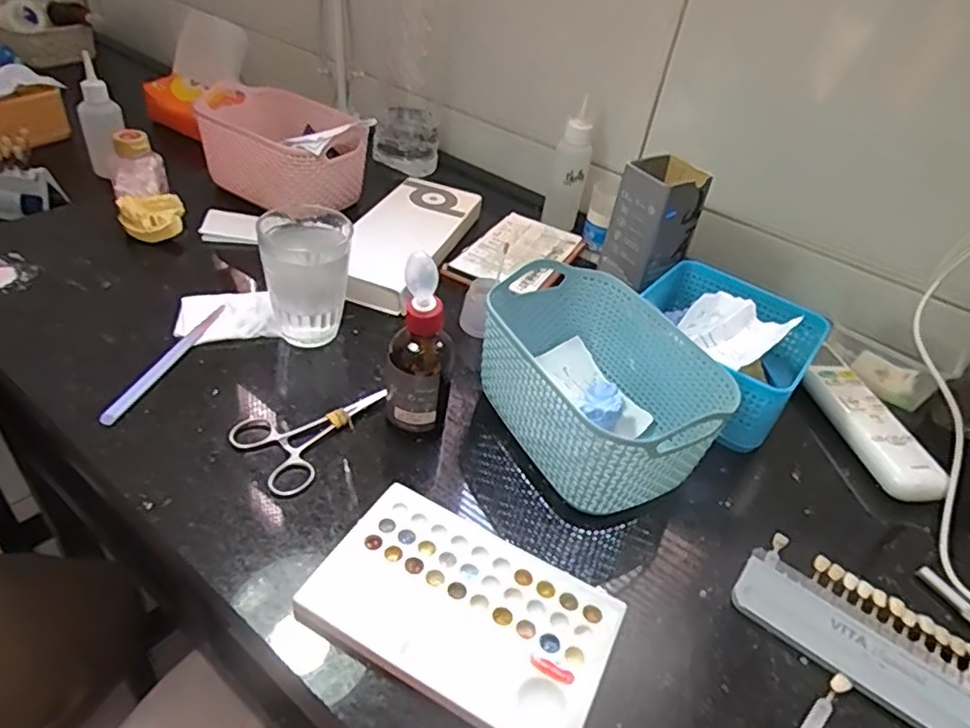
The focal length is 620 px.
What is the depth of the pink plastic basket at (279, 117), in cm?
65.5
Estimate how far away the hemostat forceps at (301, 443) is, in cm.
41.9
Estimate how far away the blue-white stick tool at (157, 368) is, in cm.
45.2
